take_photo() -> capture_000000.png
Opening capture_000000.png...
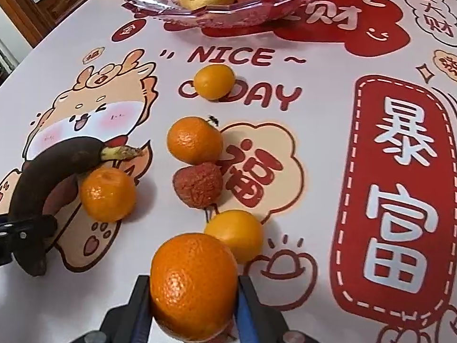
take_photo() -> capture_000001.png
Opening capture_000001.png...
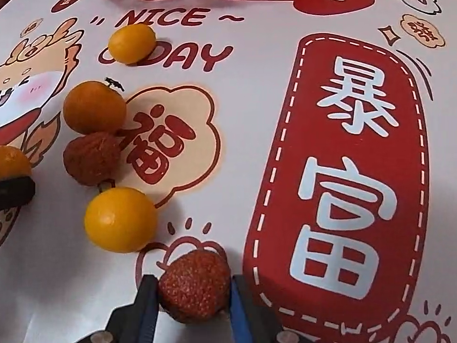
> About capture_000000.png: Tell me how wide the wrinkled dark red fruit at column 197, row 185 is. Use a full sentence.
The wrinkled dark red fruit at column 197, row 185 is roughly 3.1 centimetres across.
